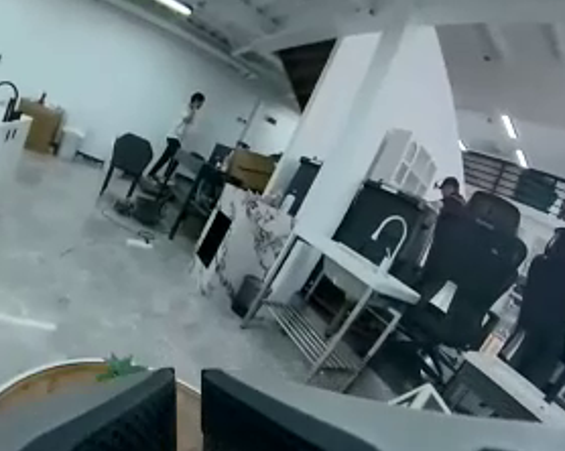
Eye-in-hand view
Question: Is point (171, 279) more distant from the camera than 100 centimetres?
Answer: yes

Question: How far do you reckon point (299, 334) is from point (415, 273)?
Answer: My estimate is 82 centimetres.

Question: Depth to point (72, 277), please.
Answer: It's 138 centimetres away.

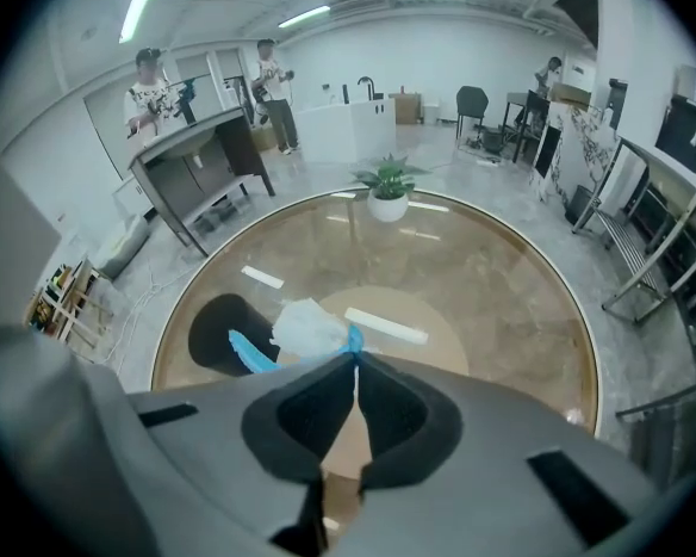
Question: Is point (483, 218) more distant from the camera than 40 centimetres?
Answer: no

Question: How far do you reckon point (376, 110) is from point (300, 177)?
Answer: My estimate is 120 centimetres.

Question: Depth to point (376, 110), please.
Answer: It's 154 centimetres away.

